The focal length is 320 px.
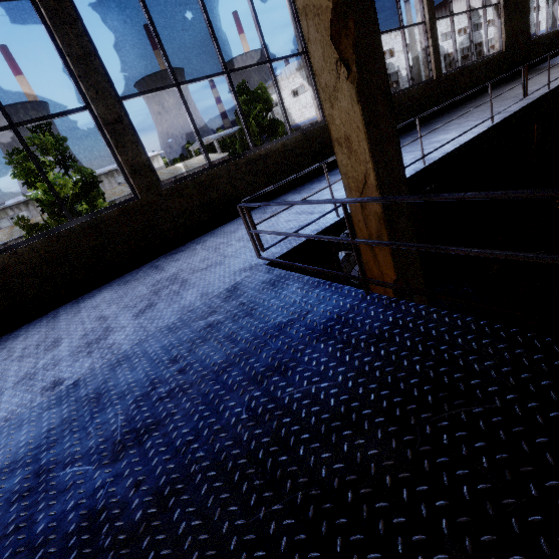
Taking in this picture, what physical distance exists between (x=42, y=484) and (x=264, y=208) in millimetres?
4746

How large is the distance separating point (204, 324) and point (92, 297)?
2.62m

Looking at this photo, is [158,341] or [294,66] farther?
[294,66]

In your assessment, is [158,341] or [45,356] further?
[45,356]

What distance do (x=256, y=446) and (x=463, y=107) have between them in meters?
10.2

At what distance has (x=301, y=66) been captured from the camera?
3961 centimetres

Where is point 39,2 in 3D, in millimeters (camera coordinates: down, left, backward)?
(-3334, 2883, -3789)

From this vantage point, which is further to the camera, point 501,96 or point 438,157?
point 501,96

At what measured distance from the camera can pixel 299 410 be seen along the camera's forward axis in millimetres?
1498

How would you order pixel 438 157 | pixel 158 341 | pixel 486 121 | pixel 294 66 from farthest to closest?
pixel 294 66
pixel 486 121
pixel 438 157
pixel 158 341

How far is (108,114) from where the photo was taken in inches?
173

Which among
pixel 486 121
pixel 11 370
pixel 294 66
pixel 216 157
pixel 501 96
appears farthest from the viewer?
pixel 294 66

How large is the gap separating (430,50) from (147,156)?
7816 millimetres

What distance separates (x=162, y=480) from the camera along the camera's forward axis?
1426 mm

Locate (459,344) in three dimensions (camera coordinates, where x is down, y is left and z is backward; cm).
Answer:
(31, -85, -152)

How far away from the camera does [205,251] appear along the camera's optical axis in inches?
177

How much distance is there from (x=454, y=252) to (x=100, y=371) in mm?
2513

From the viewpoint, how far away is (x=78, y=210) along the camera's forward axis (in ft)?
63.4

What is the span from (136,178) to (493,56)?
37.3 ft

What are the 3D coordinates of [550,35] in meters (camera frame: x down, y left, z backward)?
(-9.11, -10.12, -11.68)

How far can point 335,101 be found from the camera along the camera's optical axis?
308 centimetres

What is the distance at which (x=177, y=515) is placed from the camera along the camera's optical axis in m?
1.26

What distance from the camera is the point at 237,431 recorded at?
152 centimetres
